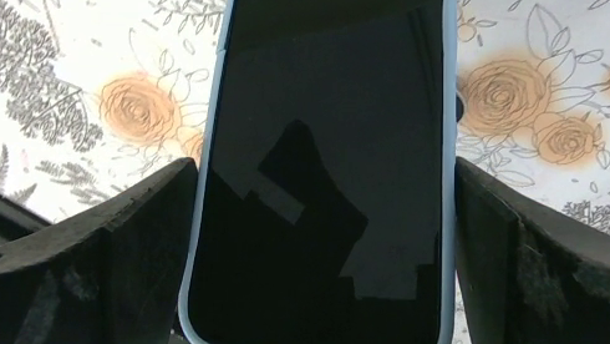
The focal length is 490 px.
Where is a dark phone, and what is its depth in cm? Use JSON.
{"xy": [319, 269], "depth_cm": 12.5}
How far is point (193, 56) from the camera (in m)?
0.22
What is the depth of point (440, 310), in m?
0.12
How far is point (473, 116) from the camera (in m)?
0.23
